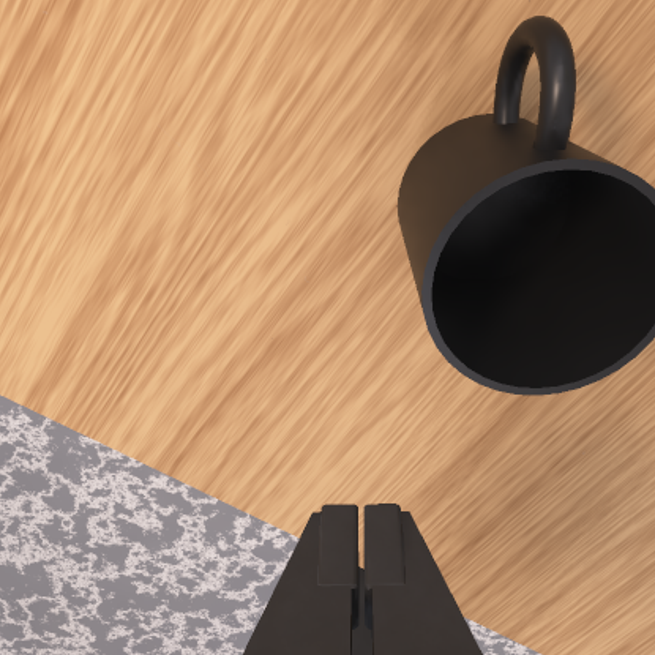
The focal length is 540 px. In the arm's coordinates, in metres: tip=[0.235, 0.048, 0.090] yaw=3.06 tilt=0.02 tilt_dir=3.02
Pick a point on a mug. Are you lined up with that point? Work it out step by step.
Mug: pixel (537, 242)
Where the gripper would land: (353, 236)
Offset right in the image ≈ 0.085 m
Offset up in the image ≈ -0.003 m
Image right, in the arm's axes = (cos(yaw), sin(yaw)) = (cos(3.06), sin(3.06)) = (-0.997, 0.082)
Image up, in the arm's axes = (-sin(yaw), cos(yaw)) = (-0.082, -0.997)
Move = offset right × image right + offset up × image up = 0.085 × (-0.997, 0.082) + (-0.003) × (-0.082, -0.997) = (-0.084, 0.010) m
New position = tip + move = (0.235, 0.048) + (-0.084, 0.010) = (0.151, 0.058) m
Distance to move = √((-0.084)² + 0.010²) = 0.085 m
Lined up (within 0.02 m)? 0.085 ≥ 0.02, so no
